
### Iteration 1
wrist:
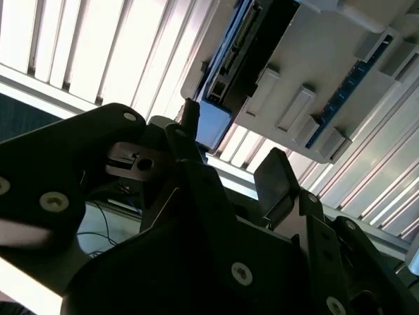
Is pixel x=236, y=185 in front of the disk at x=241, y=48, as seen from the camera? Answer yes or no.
No
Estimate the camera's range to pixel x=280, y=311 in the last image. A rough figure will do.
7cm
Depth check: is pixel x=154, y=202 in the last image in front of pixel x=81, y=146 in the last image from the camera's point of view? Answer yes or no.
No

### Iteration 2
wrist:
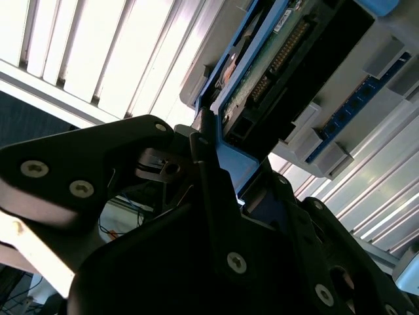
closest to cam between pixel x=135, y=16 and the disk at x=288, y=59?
The disk at x=288, y=59
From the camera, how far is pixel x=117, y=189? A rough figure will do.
10cm
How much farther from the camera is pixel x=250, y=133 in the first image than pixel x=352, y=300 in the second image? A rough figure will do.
26cm
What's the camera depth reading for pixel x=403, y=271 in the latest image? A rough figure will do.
37cm
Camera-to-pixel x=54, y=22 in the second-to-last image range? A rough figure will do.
29cm
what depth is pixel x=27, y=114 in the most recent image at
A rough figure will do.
121cm
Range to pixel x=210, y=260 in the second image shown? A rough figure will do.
6cm
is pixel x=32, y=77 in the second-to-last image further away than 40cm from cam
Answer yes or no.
No
